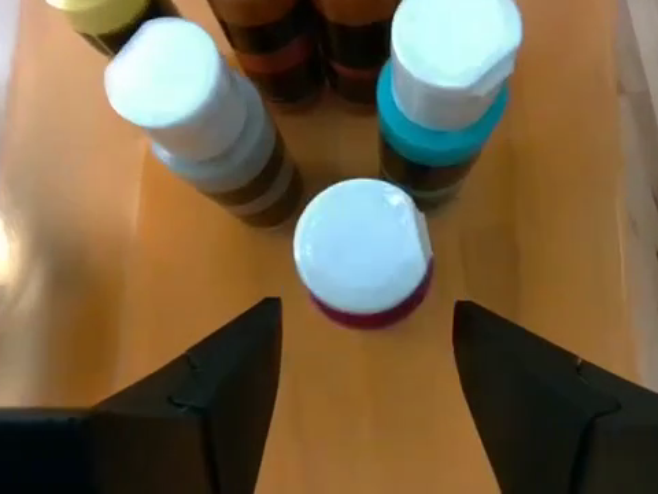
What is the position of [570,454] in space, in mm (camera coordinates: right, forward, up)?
(35, 63, -30)

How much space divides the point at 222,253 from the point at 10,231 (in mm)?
77

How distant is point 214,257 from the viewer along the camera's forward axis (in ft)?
0.642

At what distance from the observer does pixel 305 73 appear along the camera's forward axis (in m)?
0.173

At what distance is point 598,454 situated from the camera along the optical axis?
2.27 inches

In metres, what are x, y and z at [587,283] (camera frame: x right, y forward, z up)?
(0.102, 0.174, -0.014)

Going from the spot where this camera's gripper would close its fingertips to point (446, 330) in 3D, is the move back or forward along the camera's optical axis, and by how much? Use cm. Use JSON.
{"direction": "forward", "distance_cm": 6.9}

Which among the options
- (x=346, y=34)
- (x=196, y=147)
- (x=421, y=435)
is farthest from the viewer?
(x=421, y=435)

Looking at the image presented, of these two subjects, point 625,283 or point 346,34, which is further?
point 625,283

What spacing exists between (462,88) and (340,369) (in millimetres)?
123

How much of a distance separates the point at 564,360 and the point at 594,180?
136 millimetres

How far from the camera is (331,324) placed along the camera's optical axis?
0.184 meters

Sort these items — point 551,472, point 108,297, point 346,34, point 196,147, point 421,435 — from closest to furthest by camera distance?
point 551,472 → point 196,147 → point 346,34 → point 421,435 → point 108,297

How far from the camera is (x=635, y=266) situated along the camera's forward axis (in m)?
0.173

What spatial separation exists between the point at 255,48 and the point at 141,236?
0.100 m

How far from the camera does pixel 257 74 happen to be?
6.66 inches

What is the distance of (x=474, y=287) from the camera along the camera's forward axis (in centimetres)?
18.0

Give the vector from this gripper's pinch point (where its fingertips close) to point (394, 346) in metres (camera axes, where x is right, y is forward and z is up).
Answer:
(0.016, 0.070, -0.020)

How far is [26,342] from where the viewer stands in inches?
6.03

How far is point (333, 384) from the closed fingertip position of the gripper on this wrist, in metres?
0.079

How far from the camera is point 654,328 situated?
168 mm

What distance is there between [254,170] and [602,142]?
14.8 centimetres

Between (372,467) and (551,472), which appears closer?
(551,472)

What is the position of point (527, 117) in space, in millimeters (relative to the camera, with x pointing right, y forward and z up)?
(85, 190, 56)

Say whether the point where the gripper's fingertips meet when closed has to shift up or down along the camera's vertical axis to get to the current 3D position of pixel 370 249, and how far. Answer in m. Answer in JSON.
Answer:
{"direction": "up", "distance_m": 0.020}

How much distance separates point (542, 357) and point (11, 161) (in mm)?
165
